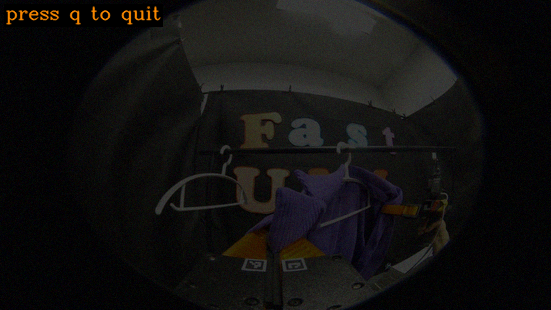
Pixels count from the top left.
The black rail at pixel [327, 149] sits twenty-nine centimetres from the camera.
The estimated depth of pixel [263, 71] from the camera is one hundred eighty-seven centimetres.
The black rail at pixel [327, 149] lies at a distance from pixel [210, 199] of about thirty-three centimetres.
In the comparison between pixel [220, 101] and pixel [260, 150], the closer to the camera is pixel [260, 150].
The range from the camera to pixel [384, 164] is seventy-five centimetres.
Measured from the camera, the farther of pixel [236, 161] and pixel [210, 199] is pixel [236, 161].
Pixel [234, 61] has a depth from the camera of one hundred ninety-five centimetres.
